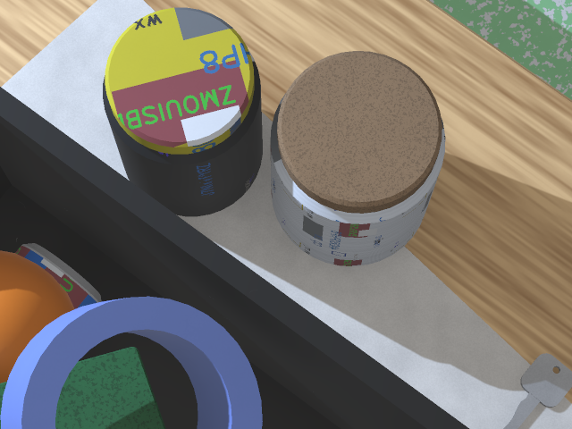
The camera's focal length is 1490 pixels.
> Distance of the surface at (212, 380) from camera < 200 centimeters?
Yes
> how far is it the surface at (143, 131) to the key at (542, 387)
25.8 centimeters
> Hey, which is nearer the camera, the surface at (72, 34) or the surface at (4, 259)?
The surface at (4, 259)
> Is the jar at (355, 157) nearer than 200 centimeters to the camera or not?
Yes
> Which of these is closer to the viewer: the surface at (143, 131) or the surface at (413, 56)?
The surface at (143, 131)
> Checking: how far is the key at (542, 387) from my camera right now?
79.3 centimeters
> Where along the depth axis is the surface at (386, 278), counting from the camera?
81.2 centimeters
